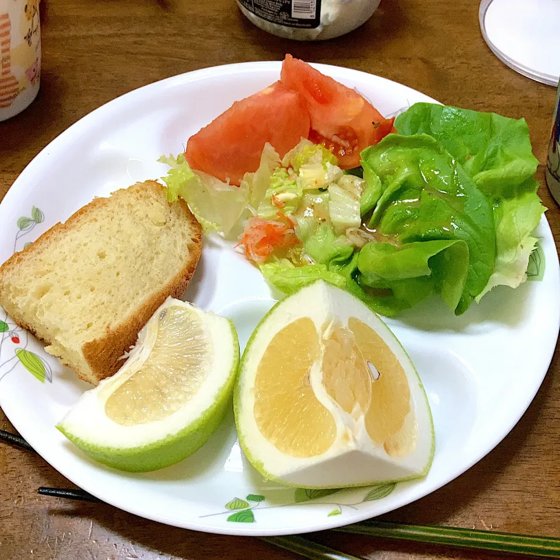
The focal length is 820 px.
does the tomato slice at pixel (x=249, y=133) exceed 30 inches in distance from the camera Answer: no
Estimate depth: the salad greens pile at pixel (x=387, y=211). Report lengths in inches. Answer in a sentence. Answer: In this image, the depth of the salad greens pile at pixel (x=387, y=211) is roughly 16.0 inches.
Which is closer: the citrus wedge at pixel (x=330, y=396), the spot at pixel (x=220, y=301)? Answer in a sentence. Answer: Depth-wise, of the citrus wedge at pixel (x=330, y=396) and the spot at pixel (x=220, y=301), the nearer is the citrus wedge at pixel (x=330, y=396).
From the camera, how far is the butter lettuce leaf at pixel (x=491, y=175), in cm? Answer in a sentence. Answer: The estimated depth of the butter lettuce leaf at pixel (x=491, y=175) from the camera is 39.8 centimetres.
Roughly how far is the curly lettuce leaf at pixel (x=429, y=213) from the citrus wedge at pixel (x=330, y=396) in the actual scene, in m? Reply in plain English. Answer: Straight-line distance, the curly lettuce leaf at pixel (x=429, y=213) to the citrus wedge at pixel (x=330, y=396): 0.111 metres.
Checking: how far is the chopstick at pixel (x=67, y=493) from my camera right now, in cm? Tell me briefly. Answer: The depth of the chopstick at pixel (x=67, y=493) is 34.6 centimetres.
